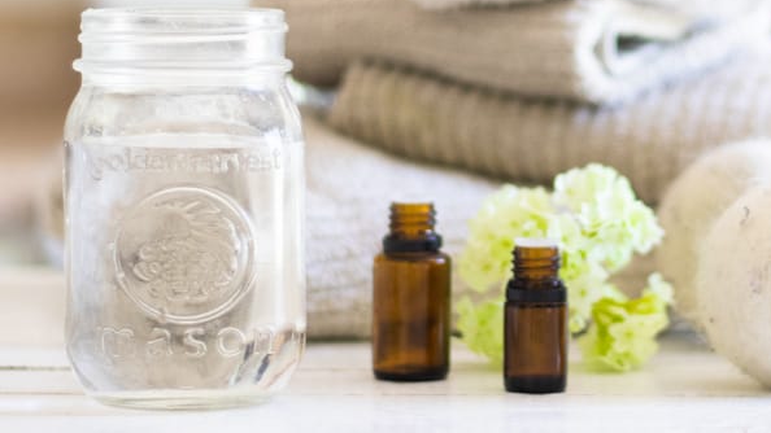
approx. length of the mason jar rim located at (x=182, y=40): 66 millimeters
width of the glass mason jar: 76 millimeters
the amber glass bottle located at (x=412, y=298) overall length: 61 millimeters
length (the glass mason jar): 127 millimeters
